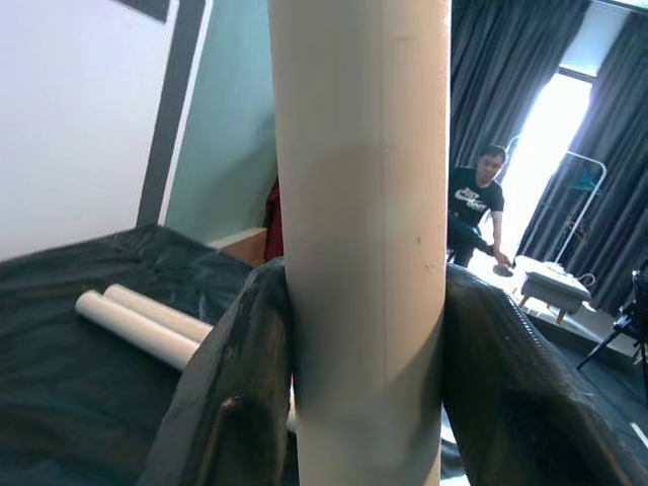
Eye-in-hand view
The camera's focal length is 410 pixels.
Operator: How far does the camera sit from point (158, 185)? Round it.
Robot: 92 cm
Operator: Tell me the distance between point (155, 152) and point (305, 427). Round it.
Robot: 90 cm
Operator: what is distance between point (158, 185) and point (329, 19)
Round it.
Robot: 94 cm
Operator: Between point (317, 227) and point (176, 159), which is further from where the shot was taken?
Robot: point (176, 159)
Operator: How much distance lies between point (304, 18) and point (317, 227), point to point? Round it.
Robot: 3 cm
